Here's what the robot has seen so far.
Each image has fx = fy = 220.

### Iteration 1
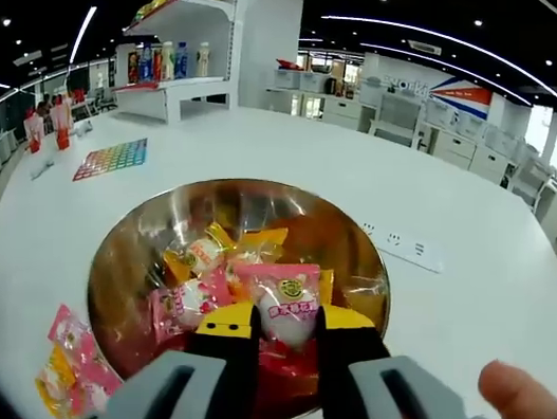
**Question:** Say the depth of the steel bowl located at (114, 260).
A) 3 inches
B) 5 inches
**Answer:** B

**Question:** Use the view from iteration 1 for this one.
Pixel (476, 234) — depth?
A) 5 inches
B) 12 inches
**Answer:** B

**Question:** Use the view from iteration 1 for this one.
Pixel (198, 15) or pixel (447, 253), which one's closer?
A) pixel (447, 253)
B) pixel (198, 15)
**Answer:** A


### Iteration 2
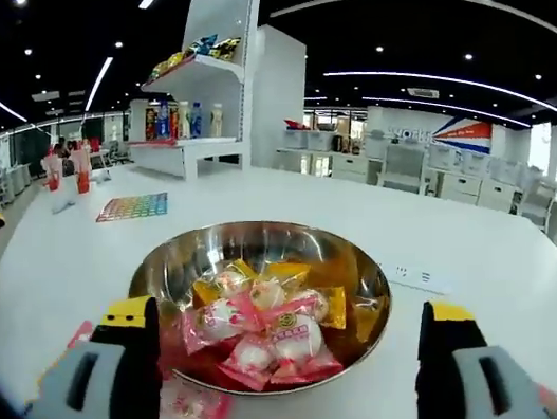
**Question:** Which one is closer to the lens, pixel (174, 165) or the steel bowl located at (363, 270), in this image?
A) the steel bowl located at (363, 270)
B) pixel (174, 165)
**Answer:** A

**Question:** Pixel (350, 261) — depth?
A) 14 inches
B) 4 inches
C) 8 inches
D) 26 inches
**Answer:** C

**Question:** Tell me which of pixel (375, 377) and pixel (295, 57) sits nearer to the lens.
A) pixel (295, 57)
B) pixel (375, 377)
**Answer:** B


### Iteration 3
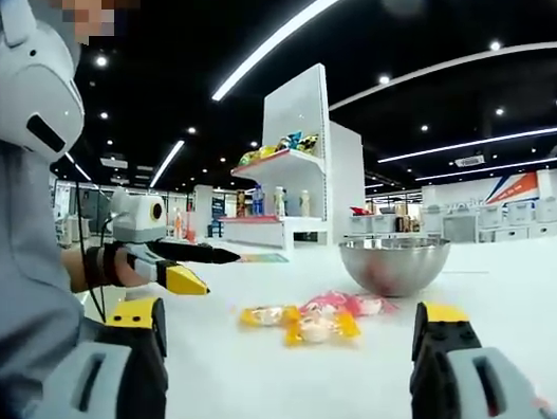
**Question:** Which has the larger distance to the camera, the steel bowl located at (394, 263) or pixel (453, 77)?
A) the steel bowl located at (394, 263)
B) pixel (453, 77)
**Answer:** B

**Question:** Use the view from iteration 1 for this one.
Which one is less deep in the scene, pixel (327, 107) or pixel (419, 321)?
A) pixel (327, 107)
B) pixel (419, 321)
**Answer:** B


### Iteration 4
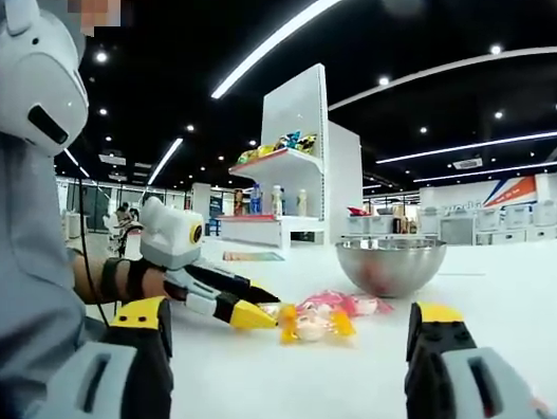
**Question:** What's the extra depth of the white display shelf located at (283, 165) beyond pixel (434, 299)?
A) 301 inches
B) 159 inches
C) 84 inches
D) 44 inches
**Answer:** D

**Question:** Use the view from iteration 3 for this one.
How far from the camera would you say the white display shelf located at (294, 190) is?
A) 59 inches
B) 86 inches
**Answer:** A

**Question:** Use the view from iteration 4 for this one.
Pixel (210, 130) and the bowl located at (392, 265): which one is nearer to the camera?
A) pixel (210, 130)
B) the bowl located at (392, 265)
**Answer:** B


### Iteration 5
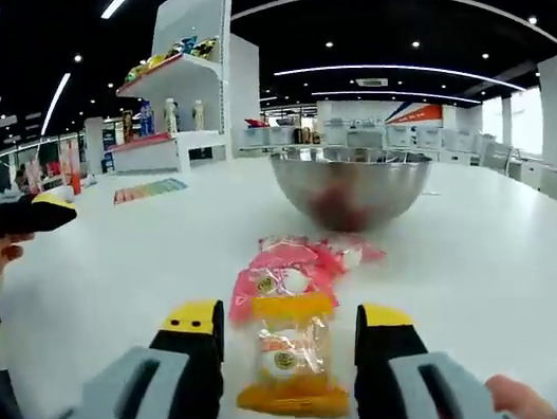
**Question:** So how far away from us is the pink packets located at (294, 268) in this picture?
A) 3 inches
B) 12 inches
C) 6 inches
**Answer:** C

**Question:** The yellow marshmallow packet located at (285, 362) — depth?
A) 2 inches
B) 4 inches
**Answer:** B

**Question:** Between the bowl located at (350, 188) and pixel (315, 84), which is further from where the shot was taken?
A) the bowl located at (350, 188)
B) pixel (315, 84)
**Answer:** B

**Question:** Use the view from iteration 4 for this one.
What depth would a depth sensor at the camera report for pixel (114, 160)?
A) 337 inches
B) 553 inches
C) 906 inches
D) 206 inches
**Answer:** D

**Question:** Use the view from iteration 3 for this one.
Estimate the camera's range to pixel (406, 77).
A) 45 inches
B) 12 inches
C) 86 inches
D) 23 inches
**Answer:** C

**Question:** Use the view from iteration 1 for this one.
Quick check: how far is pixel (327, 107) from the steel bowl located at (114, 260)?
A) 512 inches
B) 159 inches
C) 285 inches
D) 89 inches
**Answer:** D

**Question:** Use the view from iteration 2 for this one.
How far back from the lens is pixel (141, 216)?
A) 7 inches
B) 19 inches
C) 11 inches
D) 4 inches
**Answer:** B

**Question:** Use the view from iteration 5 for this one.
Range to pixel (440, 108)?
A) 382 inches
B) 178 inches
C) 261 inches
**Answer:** B

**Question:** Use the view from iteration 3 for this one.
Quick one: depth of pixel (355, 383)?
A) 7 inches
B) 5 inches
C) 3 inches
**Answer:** B

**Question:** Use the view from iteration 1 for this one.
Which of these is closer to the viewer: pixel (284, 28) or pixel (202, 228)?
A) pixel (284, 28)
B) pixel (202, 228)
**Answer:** B

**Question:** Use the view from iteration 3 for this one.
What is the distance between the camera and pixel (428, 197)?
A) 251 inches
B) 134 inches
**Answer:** A

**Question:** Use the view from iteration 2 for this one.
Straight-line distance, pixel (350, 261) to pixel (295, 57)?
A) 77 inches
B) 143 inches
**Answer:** B

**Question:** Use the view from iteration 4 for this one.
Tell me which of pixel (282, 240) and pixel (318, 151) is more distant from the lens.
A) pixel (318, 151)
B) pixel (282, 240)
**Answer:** A

